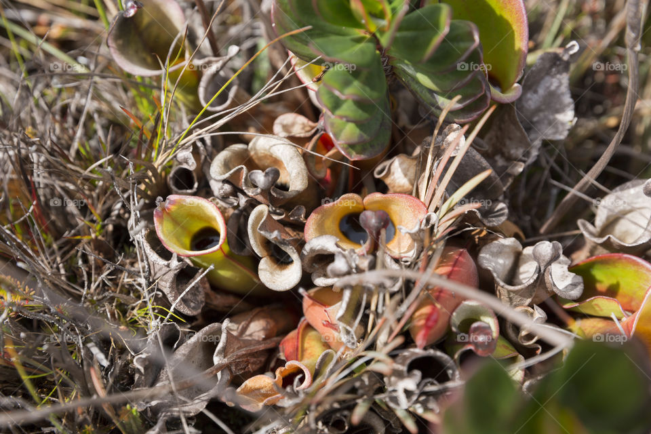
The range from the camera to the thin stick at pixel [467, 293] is 30.1 cm.
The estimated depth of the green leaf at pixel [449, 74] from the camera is 35.4 cm.
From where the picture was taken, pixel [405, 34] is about 34.1 cm away.
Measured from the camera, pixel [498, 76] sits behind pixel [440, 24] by 9.9 cm.
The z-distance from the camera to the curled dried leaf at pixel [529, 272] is 39.1 cm.
